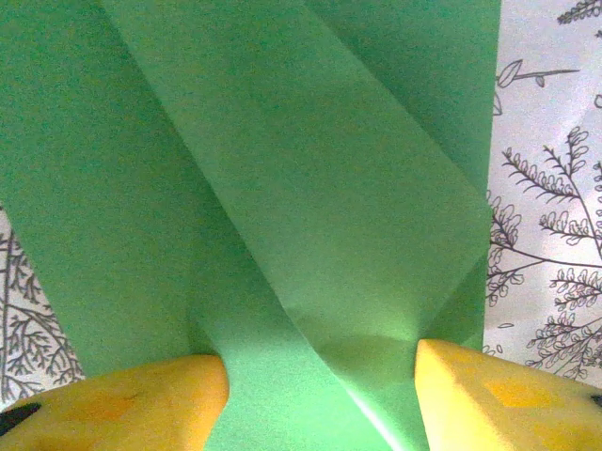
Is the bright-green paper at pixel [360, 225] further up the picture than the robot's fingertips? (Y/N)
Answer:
Y
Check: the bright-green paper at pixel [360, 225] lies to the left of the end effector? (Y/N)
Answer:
N
